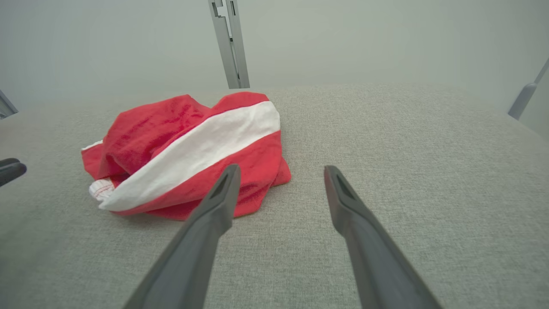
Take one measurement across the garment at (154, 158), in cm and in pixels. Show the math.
Physical size ≈ 20.1 cm
Edge pixels: (83, 163), (281, 151)
Size in the image = √((281 - 83)² + (163 - 151)²) = 198 px
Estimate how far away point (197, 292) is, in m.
0.060
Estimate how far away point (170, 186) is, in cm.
15.8
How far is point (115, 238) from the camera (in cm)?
17.9
